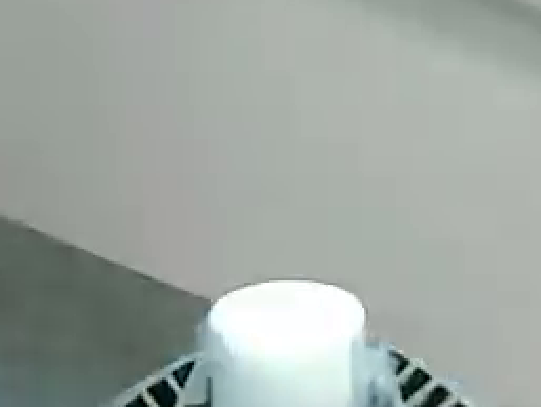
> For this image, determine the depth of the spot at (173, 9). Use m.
Roughly 0.494 m.
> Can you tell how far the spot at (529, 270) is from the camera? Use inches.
Roughly 20.9 in from the viewpoint.
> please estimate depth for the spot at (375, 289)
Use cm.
The camera is 55.0 cm from the spot at (375, 289).
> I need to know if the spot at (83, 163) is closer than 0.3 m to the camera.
no
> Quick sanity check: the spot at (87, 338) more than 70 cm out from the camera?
no
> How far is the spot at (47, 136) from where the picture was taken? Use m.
Maybe 0.539 m.
